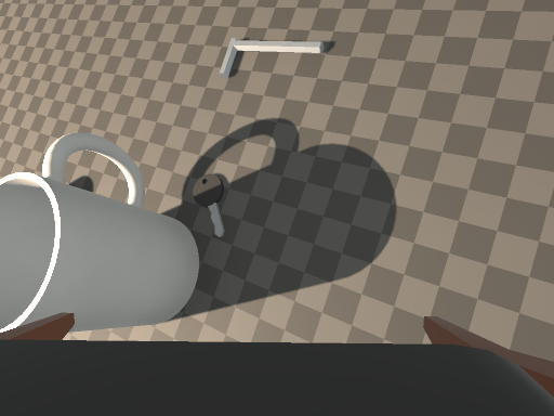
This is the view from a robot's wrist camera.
- distance from camera to the surface at <370, 232> in centimetres? Tell me briefly.
- Estimated at 19.6 centimetres.
- am i right that the mug at <92, 248> is further from camera than the hex key at <265, 48>
Yes or no?
- No.
- Tell me how far into the scene the surface at <162, 315> sits, measured from the camera. Give it in centimetres. Tell me briefly.
- I'd estimate 22.1 centimetres.
- Can you tell me which is farther away, the surface at <434, 281> or the surface at <322, 0>? Tell me briefly.
- The surface at <322, 0>, I'd say.
